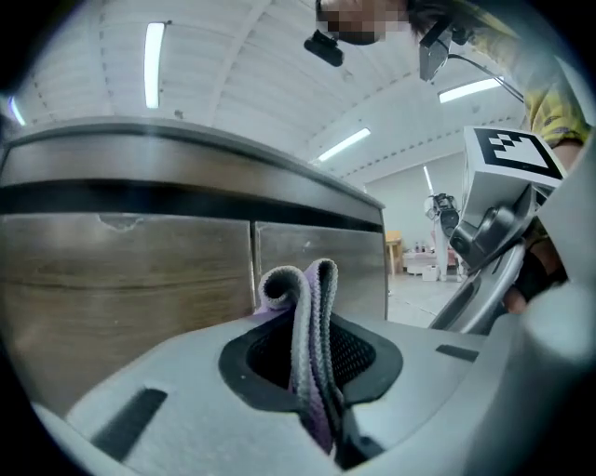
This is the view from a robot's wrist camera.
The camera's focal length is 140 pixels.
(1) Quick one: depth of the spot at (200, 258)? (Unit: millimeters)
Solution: 108 mm
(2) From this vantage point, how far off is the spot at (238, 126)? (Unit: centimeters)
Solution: 206.6 cm
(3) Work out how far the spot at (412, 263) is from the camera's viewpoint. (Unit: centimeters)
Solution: 266.6 cm
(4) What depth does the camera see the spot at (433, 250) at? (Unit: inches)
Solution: 99.3 in
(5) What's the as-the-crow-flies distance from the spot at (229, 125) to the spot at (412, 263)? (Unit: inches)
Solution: 182.4 in
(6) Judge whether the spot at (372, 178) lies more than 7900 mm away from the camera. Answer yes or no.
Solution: no
